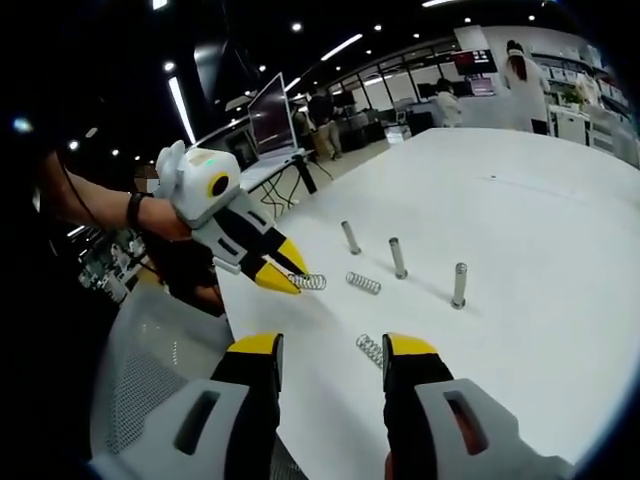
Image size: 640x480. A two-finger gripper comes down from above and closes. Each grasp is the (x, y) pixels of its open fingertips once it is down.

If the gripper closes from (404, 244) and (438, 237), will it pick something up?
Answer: No

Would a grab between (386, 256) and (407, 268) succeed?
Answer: Yes

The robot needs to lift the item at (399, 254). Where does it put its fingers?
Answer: [[387, 254], [410, 266]]

